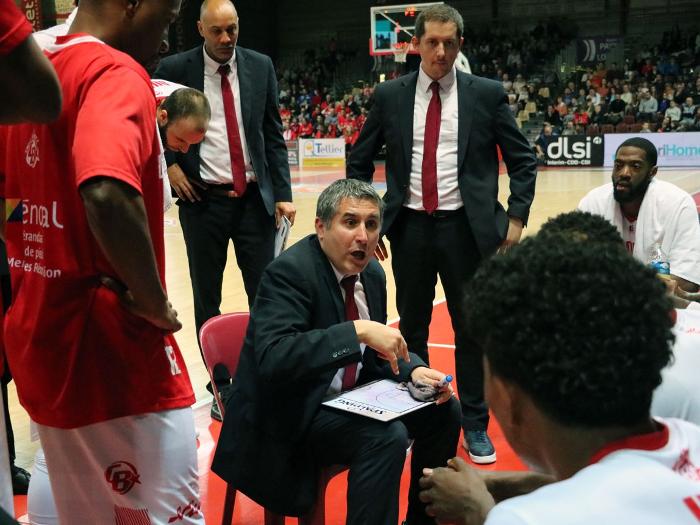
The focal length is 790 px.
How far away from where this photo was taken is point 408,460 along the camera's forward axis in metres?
3.86

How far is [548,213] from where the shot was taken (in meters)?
11.1

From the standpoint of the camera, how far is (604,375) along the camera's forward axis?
1086 mm

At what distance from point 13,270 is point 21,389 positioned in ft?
0.85

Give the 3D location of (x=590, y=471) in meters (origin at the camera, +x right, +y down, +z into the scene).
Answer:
(0.32, 0.28, 1.07)

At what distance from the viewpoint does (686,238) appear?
3971 mm

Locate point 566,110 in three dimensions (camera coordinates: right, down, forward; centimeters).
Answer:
(602, -423, 2203)

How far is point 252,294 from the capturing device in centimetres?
422

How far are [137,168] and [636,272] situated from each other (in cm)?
93

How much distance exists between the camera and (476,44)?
26531 mm

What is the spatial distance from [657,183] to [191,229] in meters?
2.43

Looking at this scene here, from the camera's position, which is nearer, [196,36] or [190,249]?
[190,249]

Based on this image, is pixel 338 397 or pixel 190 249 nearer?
pixel 338 397

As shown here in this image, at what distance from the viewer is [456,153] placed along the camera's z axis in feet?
12.7

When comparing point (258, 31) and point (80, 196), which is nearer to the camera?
point (80, 196)

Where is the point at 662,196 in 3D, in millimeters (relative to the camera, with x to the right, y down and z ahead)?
(1594, -336, 4035)

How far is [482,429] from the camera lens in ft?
12.6

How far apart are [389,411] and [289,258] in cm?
62

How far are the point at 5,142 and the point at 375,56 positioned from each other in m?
26.6

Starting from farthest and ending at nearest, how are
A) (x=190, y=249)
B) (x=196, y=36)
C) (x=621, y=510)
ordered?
(x=196, y=36), (x=190, y=249), (x=621, y=510)

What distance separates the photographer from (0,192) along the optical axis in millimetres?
1927

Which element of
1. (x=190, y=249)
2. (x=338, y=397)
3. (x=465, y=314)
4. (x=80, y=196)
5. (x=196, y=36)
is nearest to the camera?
(x=465, y=314)

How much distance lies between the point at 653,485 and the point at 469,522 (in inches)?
22.2
